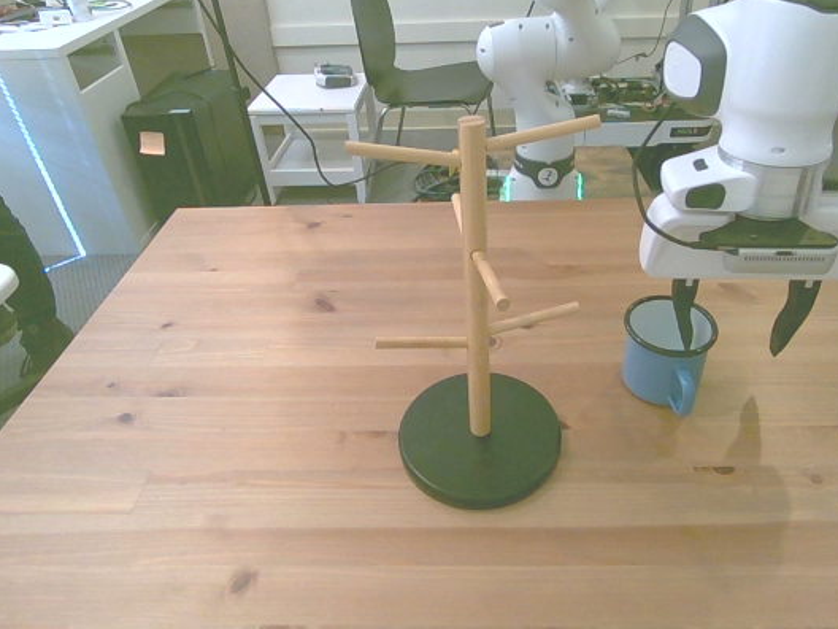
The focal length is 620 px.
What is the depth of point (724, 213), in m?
0.54
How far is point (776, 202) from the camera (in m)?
0.51
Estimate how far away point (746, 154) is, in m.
0.51
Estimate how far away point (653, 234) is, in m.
0.56
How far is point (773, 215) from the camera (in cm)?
51.5
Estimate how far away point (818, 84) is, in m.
0.46
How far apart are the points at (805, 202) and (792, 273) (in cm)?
8.6
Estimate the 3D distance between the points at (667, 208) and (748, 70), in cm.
12.8
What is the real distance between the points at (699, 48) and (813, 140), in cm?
11.9
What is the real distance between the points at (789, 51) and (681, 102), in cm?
11.8
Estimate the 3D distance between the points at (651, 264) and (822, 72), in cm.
20.8
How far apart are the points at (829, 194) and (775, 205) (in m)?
0.07
